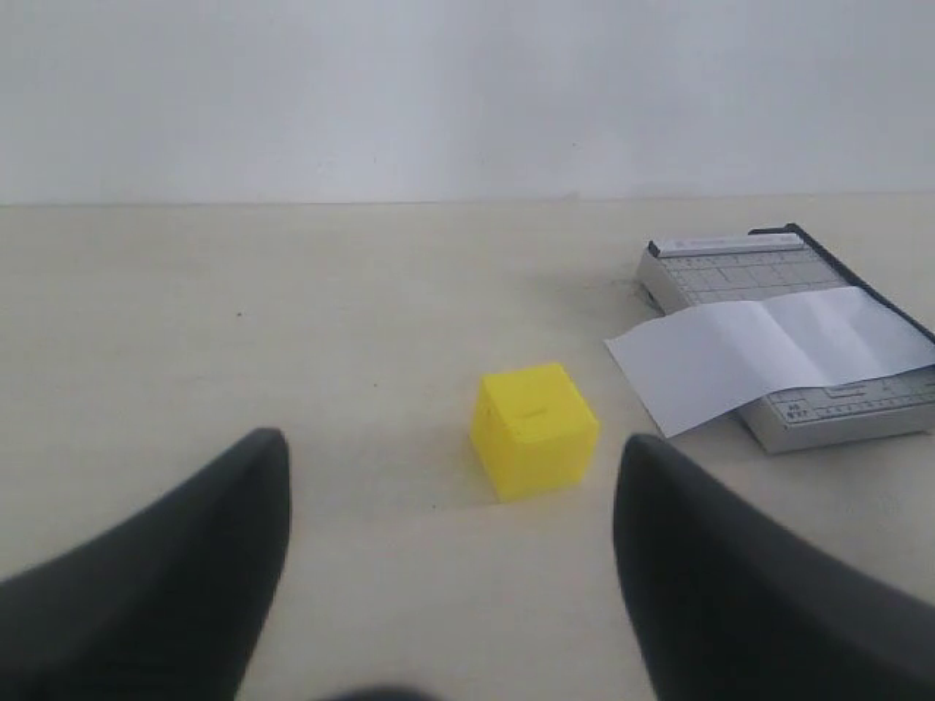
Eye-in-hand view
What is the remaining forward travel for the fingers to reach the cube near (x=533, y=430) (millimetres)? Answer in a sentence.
In the pointing direction, the distance still to close between the jaws and the cube near (x=533, y=430) is 286 mm.

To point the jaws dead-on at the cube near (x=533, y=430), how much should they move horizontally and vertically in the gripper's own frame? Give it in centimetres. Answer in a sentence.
It's 5.3 cm right and 15.0 cm down in the gripper's frame.

